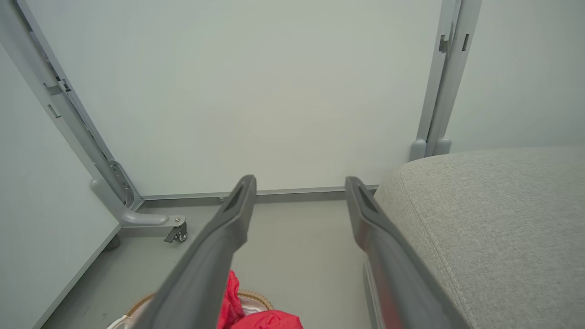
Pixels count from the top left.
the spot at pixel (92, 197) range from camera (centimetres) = 61.4
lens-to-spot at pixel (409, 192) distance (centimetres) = 33.6
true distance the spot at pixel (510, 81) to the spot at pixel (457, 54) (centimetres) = 16.1
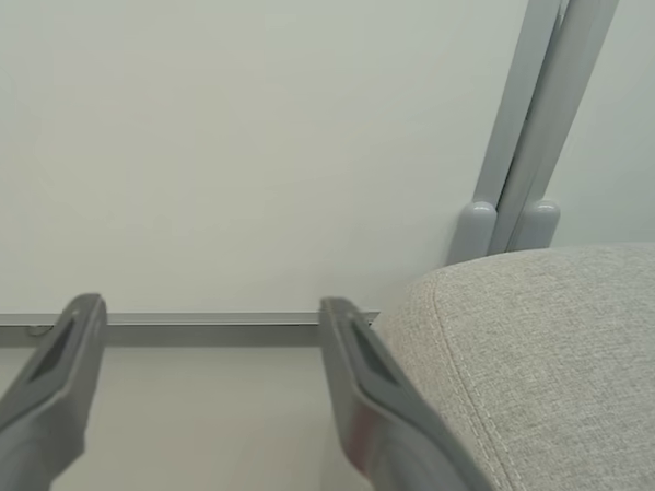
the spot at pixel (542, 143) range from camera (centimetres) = 62.3
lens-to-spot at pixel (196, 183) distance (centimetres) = 57.2
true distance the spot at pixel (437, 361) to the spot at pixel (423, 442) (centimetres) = 23.8
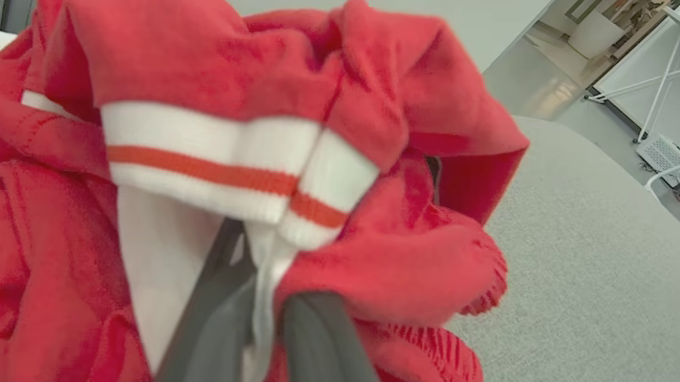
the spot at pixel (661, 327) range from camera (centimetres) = 42.6
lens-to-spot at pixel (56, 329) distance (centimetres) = 9.4
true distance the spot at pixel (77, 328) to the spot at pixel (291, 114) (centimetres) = 6.9
